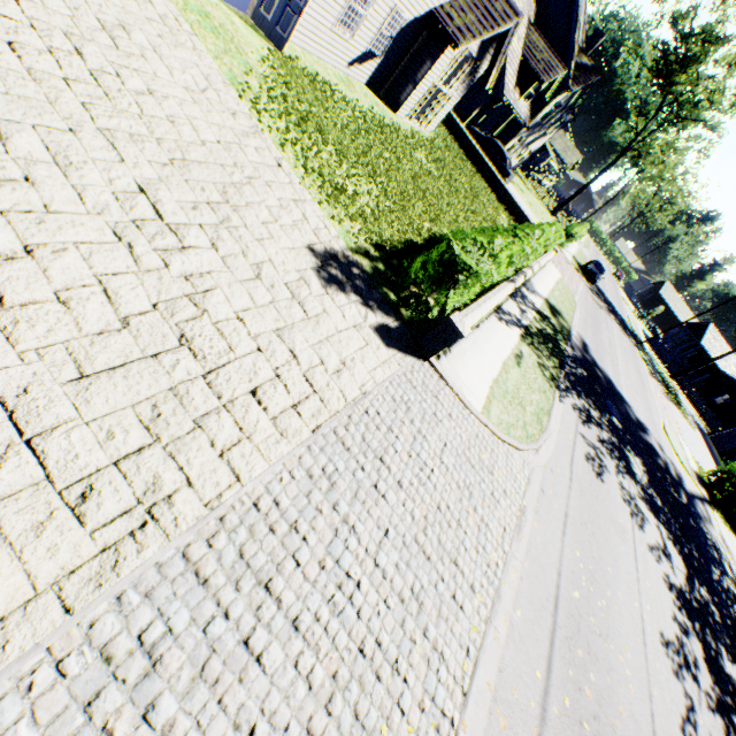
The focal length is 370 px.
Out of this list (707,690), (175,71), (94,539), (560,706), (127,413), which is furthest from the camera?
(707,690)

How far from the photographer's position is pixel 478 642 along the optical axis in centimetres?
450

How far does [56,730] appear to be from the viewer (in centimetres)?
212

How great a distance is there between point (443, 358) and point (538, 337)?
730cm

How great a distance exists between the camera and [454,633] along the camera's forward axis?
431cm

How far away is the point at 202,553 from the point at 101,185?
13.5 feet

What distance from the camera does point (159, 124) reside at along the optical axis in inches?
211

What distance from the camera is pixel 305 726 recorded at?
288 centimetres

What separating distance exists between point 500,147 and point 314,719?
30.6 metres

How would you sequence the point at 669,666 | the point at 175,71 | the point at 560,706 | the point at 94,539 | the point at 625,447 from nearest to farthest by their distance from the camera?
1. the point at 94,539
2. the point at 560,706
3. the point at 175,71
4. the point at 669,666
5. the point at 625,447

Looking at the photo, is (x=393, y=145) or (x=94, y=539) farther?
(x=393, y=145)

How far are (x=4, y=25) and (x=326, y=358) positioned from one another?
548 centimetres

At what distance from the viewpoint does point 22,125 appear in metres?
3.89

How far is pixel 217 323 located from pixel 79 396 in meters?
1.60

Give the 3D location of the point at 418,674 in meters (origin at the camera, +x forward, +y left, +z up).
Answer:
(3.72, -0.51, -3.10)

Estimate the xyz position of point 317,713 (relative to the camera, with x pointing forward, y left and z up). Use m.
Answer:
(2.97, 0.40, -2.79)

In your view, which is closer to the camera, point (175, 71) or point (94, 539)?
point (94, 539)

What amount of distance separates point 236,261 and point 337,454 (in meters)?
2.93

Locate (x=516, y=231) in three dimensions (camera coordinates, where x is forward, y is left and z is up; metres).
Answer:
(11.76, -4.76, 4.35)

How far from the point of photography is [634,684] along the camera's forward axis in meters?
6.34

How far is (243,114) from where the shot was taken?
7133 mm

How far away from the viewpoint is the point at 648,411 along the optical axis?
2167 cm

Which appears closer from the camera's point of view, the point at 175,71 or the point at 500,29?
the point at 175,71
